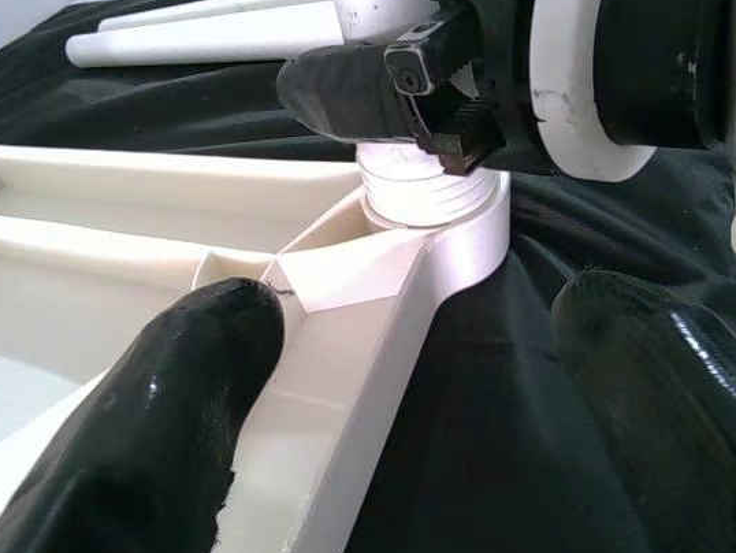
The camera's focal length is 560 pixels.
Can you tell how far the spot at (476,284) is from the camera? around 22.5 cm
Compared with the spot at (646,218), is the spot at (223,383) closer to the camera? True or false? true
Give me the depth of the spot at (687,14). around 9.3 cm
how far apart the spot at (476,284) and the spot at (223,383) around 16.4 cm
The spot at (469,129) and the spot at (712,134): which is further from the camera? the spot at (469,129)
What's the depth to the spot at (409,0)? around 14.2 cm
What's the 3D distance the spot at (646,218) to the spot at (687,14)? around 15.4 cm
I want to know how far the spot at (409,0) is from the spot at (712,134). around 7.9 cm
